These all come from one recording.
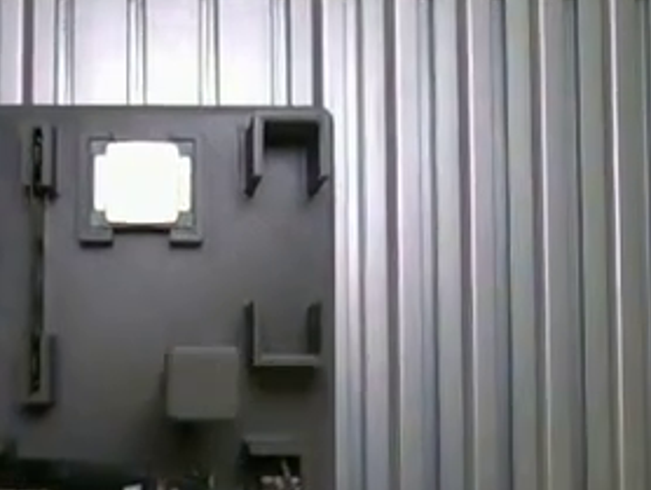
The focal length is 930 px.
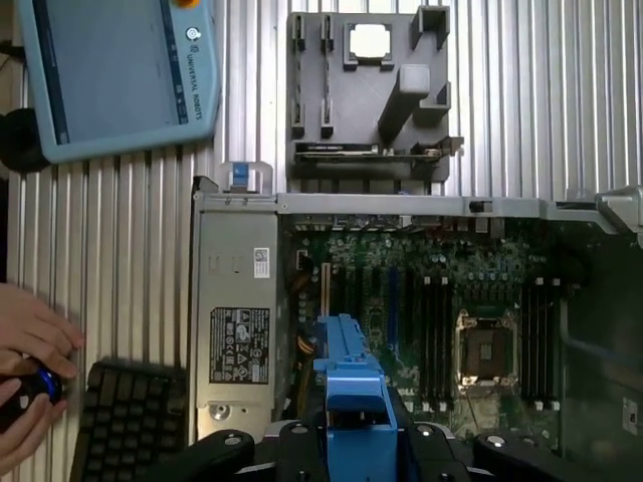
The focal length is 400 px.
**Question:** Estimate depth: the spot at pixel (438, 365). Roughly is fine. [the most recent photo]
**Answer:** 478 millimetres.

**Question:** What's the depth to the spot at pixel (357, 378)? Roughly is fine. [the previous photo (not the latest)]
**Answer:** 497 millimetres.

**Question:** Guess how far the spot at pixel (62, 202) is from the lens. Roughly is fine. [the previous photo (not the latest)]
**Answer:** 476 millimetres.

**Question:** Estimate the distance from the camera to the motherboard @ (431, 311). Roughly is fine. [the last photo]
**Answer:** 480 millimetres.

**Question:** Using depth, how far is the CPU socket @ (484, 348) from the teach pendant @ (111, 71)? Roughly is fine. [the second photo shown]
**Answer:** 568 millimetres.

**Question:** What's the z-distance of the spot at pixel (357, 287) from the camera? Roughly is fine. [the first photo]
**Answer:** 506 millimetres.

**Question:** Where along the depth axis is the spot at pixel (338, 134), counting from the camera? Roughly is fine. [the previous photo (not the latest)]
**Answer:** 518 millimetres.

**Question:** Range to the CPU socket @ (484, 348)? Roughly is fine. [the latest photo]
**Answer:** 479 millimetres.

